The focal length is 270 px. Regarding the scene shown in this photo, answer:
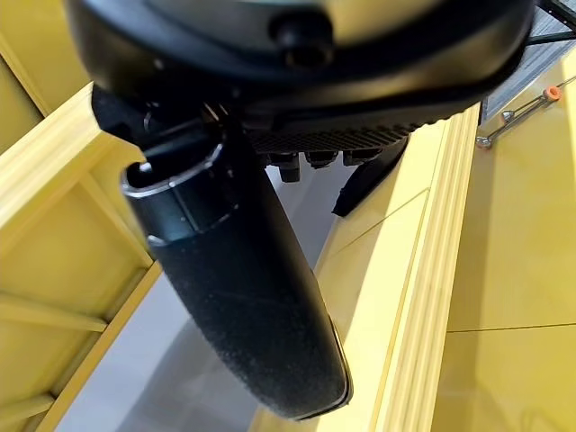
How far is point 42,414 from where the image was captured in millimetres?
408

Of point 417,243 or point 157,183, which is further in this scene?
point 417,243

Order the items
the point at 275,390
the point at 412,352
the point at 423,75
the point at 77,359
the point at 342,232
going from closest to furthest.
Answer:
the point at 423,75, the point at 275,390, the point at 412,352, the point at 77,359, the point at 342,232

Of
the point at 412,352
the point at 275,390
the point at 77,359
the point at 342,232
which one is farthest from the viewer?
the point at 342,232

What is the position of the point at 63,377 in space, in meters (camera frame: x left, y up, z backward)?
(0.363, -0.255, -0.442)

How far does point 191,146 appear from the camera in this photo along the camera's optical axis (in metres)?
0.054

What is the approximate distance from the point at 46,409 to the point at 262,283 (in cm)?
57.8

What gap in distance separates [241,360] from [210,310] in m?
0.018

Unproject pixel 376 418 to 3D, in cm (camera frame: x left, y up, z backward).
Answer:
(-7.5, -16.4, -22.5)

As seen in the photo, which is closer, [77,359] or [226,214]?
[226,214]

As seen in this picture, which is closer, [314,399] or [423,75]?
[423,75]

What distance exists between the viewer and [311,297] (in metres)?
0.071

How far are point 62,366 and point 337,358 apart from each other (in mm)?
552

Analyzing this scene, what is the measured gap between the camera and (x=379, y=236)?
0.403 metres

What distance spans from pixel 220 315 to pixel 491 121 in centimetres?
112.2

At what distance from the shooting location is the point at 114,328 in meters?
0.474

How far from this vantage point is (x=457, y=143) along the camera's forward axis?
1.220 feet

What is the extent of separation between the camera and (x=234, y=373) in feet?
0.243

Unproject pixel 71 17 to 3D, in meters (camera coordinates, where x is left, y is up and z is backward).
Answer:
(0.035, 0.034, -0.045)

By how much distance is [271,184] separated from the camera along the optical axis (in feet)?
0.218

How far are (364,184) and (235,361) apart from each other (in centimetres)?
51.9

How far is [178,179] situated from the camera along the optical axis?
0.050 m

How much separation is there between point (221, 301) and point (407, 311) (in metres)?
0.249
